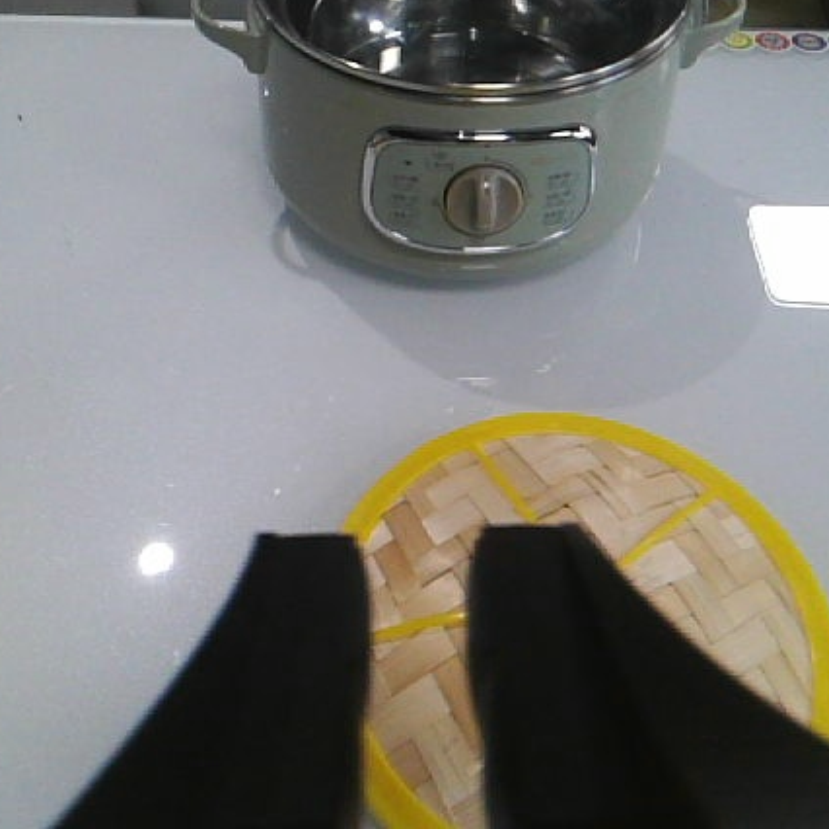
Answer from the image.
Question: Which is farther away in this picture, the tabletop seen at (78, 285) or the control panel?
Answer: the tabletop

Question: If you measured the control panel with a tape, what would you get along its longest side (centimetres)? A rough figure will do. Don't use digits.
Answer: twelve centimetres

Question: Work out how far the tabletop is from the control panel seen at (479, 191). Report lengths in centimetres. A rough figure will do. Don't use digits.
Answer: twenty-five centimetres

